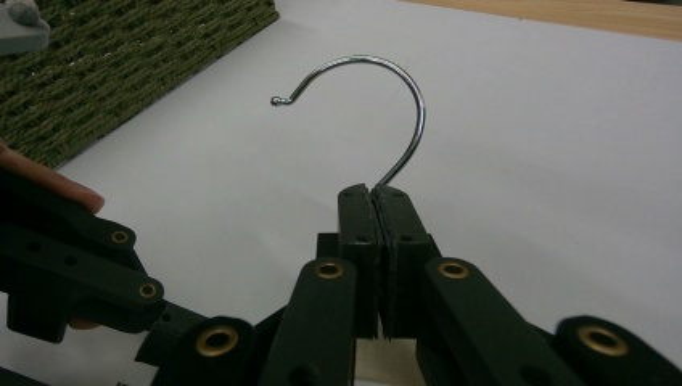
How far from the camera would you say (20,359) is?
0.172 m

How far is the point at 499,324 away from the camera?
56mm

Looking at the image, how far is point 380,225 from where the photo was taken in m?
0.090

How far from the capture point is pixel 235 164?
0.234 metres

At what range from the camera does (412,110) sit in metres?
0.237

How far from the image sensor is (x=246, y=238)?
0.194 metres

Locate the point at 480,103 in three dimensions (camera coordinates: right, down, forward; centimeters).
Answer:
(9.2, -5.8, 22.9)

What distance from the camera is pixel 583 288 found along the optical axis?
0.481 ft

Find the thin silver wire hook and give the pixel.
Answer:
(386, 65)

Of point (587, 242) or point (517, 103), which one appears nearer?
point (587, 242)

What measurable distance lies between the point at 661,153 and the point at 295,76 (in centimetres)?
24.4

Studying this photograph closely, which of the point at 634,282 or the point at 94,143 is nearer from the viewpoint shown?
the point at 634,282

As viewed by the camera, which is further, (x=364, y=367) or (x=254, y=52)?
(x=254, y=52)

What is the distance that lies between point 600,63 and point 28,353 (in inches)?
14.74

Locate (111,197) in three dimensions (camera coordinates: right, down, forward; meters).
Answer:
(-0.156, 0.003, 0.236)

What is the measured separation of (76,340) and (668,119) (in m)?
0.335

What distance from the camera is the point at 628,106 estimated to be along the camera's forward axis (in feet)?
0.672

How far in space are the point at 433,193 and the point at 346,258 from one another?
0.123 metres
